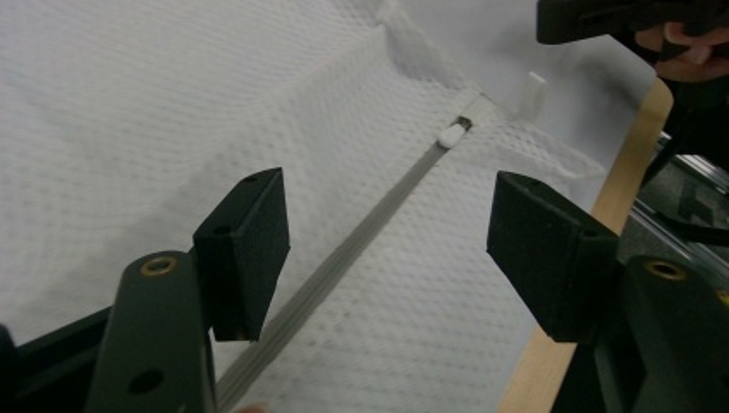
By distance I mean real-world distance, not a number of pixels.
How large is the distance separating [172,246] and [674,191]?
5.190 ft

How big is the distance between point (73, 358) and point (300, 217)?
0.367 ft

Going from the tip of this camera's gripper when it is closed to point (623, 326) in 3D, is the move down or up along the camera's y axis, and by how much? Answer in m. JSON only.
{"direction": "down", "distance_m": 0.021}

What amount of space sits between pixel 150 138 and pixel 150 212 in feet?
0.13

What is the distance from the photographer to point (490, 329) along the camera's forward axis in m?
0.17

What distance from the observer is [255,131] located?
0.18 metres

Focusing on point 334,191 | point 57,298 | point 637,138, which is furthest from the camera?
point 637,138

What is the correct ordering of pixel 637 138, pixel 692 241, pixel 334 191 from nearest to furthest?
1. pixel 334 191
2. pixel 637 138
3. pixel 692 241

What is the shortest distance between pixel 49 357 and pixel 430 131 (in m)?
0.19

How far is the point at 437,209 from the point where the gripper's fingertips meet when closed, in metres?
0.09

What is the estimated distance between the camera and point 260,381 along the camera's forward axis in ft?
0.45

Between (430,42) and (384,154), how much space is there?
83 mm

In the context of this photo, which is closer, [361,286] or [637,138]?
[361,286]

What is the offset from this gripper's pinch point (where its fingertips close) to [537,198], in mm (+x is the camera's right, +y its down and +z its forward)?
(33, -4, -20)

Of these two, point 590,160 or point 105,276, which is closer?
point 105,276

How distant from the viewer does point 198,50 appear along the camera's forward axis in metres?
0.20

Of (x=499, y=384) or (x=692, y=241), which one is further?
(x=692, y=241)

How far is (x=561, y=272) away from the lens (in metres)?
0.08

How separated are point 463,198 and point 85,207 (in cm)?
17.4

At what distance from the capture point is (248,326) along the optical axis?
3.14 inches

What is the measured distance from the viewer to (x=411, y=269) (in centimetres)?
17.6

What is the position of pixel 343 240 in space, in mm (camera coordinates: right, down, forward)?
(-10, 15, 173)

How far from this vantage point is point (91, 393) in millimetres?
47

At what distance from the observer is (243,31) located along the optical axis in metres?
0.21

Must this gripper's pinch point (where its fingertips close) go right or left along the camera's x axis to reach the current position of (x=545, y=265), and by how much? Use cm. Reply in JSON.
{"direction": "right", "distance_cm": 3.2}

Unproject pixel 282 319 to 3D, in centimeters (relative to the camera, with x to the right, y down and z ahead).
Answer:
(-3.3, 4.5, 15.0)

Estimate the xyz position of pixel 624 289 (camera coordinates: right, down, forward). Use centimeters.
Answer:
(5.1, 1.6, 7.2)
